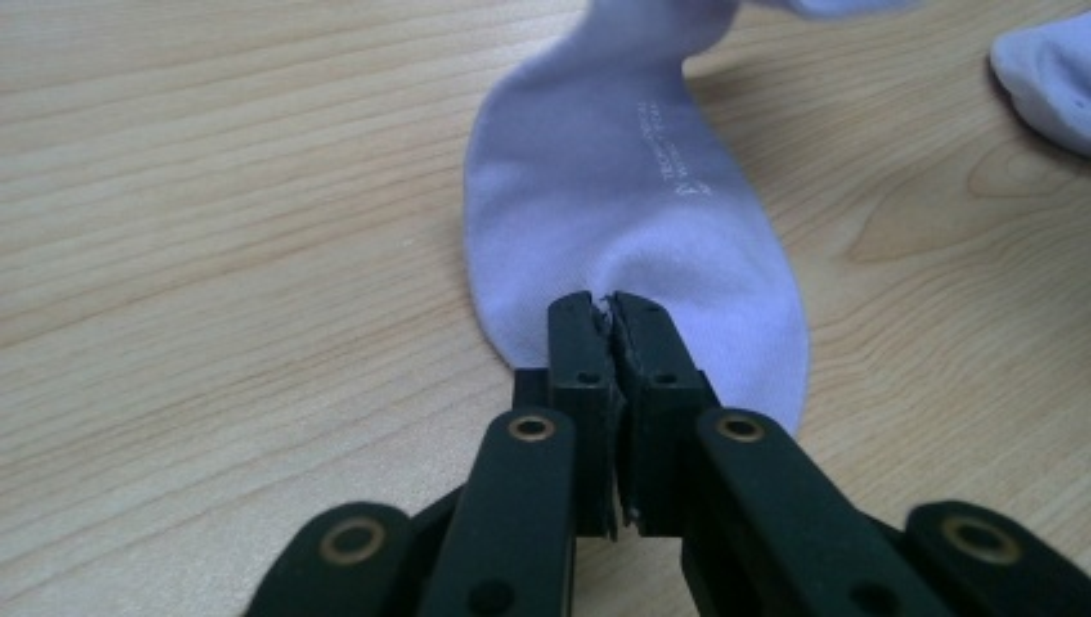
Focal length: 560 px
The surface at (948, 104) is 0 millimetres above the tabletop.
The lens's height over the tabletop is 110 millimetres.
